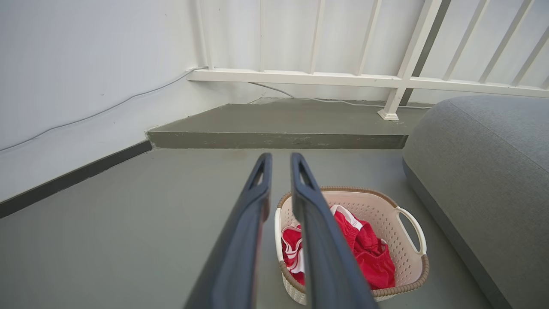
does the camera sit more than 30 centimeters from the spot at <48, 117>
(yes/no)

Yes.

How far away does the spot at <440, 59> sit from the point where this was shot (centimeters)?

The estimated depth of the spot at <440, 59> from the camera is 100.3 centimeters.

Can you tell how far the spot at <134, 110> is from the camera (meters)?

Relative to the camera, the spot at <134, 110> sits at a depth of 0.694 meters.

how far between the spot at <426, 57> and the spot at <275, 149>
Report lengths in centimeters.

The estimated distance from the spot at <275, 149> to the spot at <426, 57> is 87.6 centimeters.

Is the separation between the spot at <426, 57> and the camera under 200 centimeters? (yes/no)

Yes.

